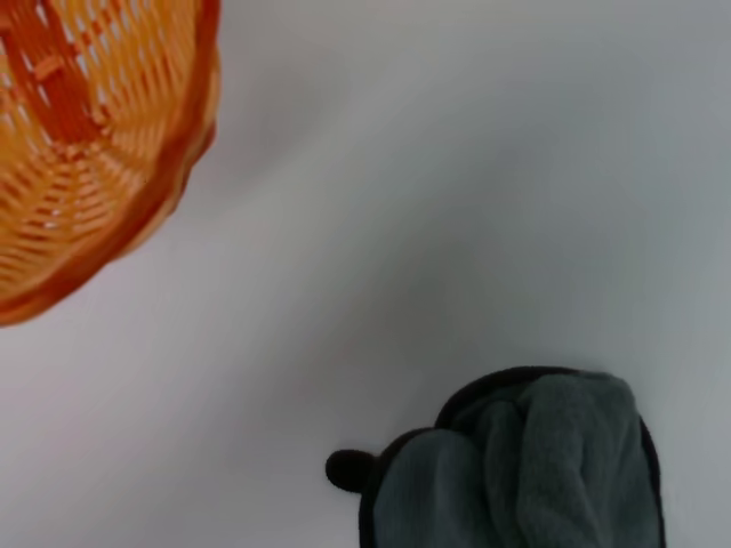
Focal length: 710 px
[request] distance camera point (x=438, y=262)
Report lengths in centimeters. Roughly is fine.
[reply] 30 centimetres from the camera.
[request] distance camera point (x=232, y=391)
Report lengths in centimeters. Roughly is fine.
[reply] 30 centimetres from the camera.
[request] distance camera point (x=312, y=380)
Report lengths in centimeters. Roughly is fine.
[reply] 30 centimetres from the camera.
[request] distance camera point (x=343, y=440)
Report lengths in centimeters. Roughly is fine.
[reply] 30 centimetres from the camera.
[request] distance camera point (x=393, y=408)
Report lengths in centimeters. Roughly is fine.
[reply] 30 centimetres from the camera.
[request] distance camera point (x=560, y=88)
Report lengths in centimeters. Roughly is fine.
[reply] 30 centimetres from the camera.
